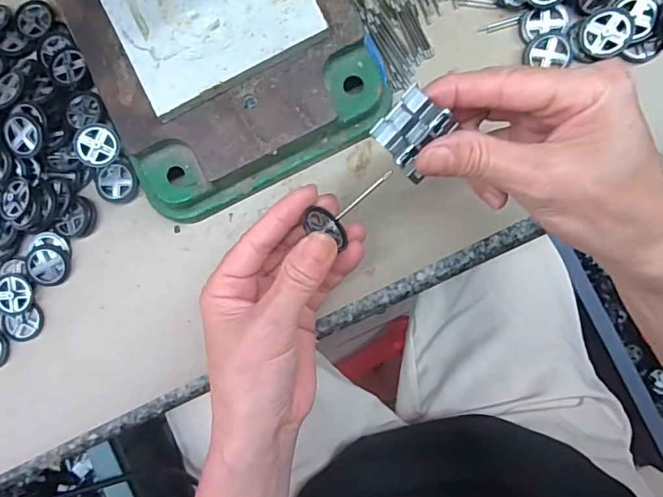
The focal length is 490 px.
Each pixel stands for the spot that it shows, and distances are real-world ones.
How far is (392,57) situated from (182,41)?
13.2 centimetres

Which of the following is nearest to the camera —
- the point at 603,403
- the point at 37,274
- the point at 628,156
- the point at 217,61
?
the point at 628,156

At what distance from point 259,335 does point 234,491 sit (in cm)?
8.9

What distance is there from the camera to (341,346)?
39.55 inches

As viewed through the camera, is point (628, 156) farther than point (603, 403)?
No

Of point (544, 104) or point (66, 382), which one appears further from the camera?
point (66, 382)

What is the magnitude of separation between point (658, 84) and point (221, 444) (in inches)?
13.05

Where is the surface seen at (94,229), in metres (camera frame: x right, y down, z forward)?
(-0.158, -0.013, 0.310)

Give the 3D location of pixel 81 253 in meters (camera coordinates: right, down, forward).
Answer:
(-0.167, 0.003, 0.309)

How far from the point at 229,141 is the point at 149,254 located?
3.81 inches

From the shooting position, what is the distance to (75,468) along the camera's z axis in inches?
15.73

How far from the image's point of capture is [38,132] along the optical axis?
289 mm

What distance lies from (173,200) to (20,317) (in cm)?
13.4

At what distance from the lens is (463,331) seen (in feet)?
1.71

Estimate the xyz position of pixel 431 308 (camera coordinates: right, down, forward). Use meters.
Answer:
(0.107, 0.066, 0.551)

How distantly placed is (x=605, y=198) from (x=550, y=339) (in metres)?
0.30

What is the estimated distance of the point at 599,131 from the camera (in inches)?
8.32

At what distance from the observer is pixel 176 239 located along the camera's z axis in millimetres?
314

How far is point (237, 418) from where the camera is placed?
23.7 cm

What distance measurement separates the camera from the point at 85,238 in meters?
0.31

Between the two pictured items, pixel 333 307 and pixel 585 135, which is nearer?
pixel 585 135

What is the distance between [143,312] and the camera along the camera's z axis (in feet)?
1.01

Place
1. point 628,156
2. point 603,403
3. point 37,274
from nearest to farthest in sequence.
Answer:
point 628,156, point 37,274, point 603,403
